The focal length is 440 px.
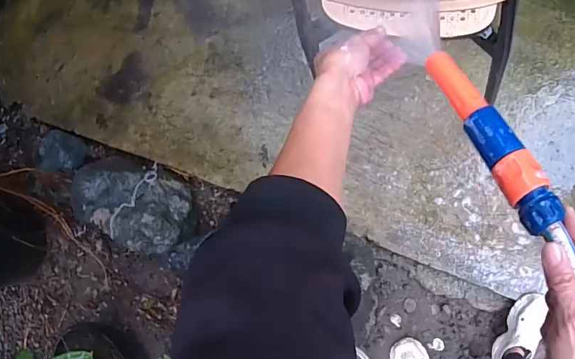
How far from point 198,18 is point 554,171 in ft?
3.898

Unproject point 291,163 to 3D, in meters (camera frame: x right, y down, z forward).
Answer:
(0.003, -0.012, 0.316)

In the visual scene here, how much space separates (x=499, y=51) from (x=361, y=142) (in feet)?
1.714

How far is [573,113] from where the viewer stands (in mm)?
1036

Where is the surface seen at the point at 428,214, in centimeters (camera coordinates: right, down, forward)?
(36.4, 8.7, 109.8)

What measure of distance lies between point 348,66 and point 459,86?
0.102 metres

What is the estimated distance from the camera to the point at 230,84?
1310 millimetres

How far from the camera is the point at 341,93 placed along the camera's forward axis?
0.365m

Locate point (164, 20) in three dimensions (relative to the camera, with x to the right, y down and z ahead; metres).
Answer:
(-0.450, -0.563, 1.447)

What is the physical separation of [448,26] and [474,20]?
0.050m

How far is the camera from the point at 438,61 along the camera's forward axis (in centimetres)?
33.3

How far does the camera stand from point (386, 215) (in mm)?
1124

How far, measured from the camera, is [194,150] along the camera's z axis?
1.325 m

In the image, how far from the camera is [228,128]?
1297mm

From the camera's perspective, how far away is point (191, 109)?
1.341 metres

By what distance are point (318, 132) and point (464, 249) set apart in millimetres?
880

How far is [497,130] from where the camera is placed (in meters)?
0.288
